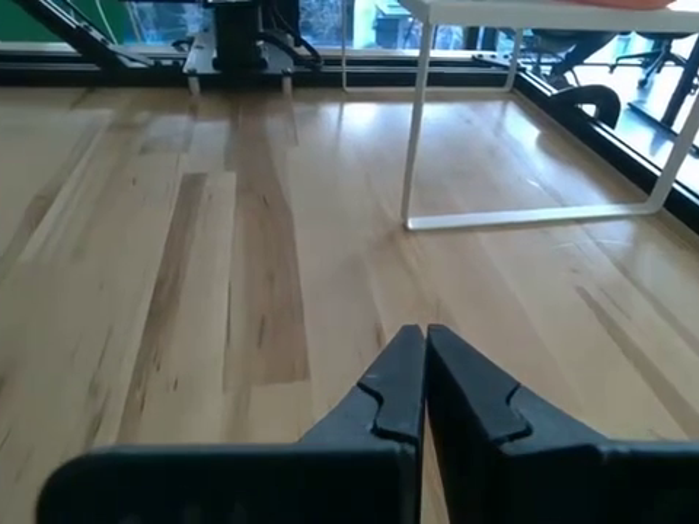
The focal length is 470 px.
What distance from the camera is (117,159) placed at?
1.417 feet

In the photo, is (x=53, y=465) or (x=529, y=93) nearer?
(x=53, y=465)

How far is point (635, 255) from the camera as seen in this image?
1.108 ft

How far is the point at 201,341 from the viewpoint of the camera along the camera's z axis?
0.27 m

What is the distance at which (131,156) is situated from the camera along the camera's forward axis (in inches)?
17.14

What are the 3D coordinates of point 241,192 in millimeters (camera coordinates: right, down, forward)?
(-86, -55, 392)

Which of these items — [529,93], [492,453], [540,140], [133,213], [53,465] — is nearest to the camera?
[492,453]

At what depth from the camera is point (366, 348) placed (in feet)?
0.86

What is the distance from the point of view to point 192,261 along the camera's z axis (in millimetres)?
320

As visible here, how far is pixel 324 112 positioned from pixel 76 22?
0.28m

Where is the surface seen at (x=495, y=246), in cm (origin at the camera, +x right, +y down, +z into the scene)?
(10.7, -1.1, 34.2)

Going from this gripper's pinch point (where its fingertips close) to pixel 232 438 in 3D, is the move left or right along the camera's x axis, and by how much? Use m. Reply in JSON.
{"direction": "left", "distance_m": 0.071}

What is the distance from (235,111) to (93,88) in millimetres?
176

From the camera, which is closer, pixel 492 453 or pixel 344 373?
pixel 492 453

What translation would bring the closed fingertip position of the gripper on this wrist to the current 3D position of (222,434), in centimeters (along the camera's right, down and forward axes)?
(-7.6, 5.9, 11.4)

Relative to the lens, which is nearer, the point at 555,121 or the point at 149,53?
the point at 555,121

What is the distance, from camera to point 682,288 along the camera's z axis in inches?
12.12

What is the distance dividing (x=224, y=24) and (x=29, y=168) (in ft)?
0.89

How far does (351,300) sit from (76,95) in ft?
1.46

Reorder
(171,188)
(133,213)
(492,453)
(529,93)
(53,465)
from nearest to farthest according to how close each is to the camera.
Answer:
(492,453), (53,465), (133,213), (171,188), (529,93)

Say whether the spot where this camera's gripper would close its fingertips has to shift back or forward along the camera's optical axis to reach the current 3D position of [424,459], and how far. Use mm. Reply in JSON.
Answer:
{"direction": "forward", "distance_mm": 103}

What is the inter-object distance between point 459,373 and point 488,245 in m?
0.28

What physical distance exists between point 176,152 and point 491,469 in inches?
17.37

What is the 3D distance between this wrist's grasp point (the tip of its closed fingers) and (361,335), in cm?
16.5

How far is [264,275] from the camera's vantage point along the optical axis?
31.1cm

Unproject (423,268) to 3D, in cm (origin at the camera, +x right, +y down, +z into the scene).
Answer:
(5.0, 0.4, 32.0)

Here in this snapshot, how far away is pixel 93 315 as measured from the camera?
28.0 centimetres
